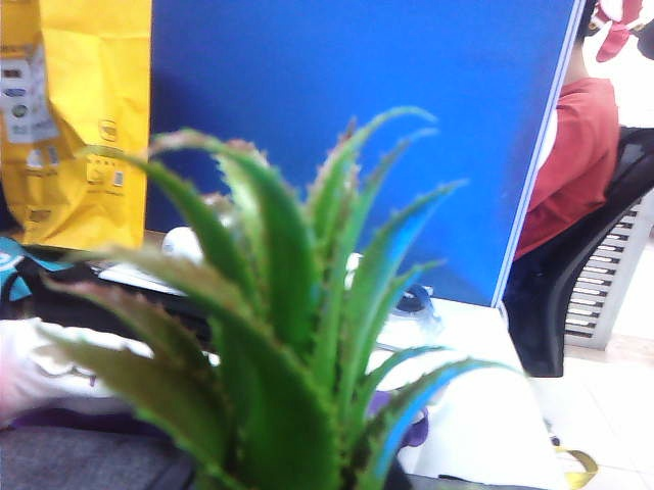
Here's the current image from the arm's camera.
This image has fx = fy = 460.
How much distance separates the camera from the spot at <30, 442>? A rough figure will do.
Approximately 26 cm
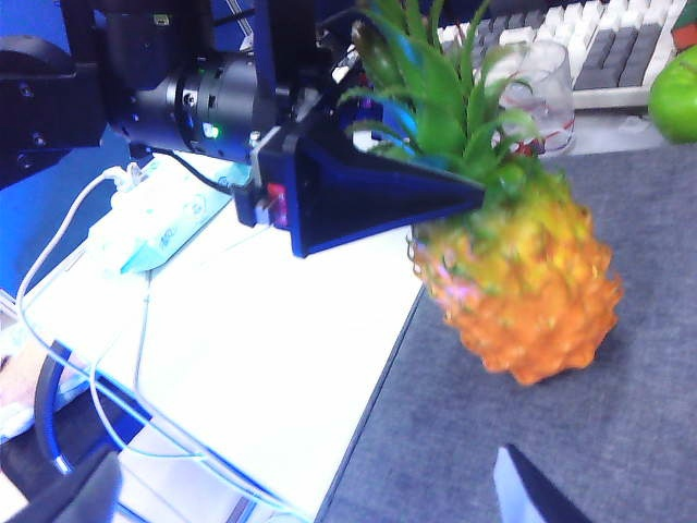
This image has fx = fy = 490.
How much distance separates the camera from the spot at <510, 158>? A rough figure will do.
Approximately 24 cm
